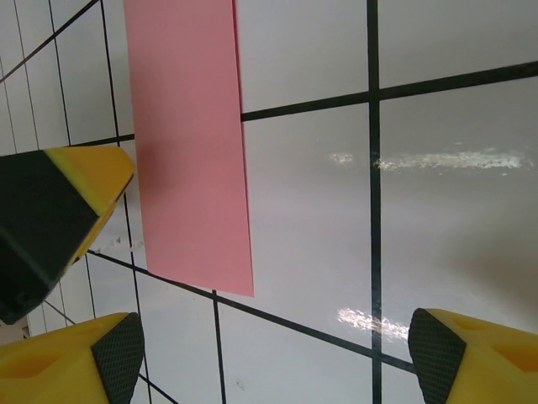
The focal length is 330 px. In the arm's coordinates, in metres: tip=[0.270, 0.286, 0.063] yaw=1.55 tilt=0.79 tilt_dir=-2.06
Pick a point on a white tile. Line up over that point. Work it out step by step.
White tile: at (301, 46)
Where the gripper would land: (362, 278)
Offset right in the picture ≈ -0.027 m
Offset up in the picture ≈ 0.091 m
Picture right, in the arm's axes = (cos(yaw), sin(yaw)) = (cos(1.55), sin(1.55)) = (0.021, 1.000)
Picture up, in the arm's axes = (-sin(yaw), cos(yaw)) = (-1.000, 0.021)
Move = offset right × picture right + offset up × picture up = -0.027 × (0.021, 1.000) + 0.091 × (-1.000, 0.021) = (-0.092, -0.025) m
Target = tip + move = (0.270, 0.286) + (-0.092, -0.025) = (0.178, 0.261) m
Length of the move = √((-0.092)² + (-0.025)²) = 0.095 m
Lined up before the move (within 0.02 m)? 0.095 ≥ 0.02, so no
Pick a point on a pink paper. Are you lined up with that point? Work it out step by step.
Pink paper: at (181, 41)
Where the gripper would land: (362, 278)
Offset right in the picture ≈ -0.106 m
Offset up in the picture ≈ 0.112 m
Picture right, in the arm's axes = (cos(yaw), sin(yaw)) = (cos(1.55), sin(1.55)) = (0.021, 1.000)
Picture up, in the arm's axes = (-sin(yaw), cos(yaw)) = (-1.000, 0.021)
Move = offset right × picture right + offset up × picture up = -0.106 × (0.021, 1.000) + 0.112 × (-1.000, 0.021) = (-0.114, -0.104) m
Target = tip + move = (0.270, 0.286) + (-0.114, -0.104) = (0.156, 0.182) m
Length of the move = √((-0.114)² + (-0.104)²) = 0.154 m
Lined up (within 0.02 m)? 0.154 ≥ 0.02, so no
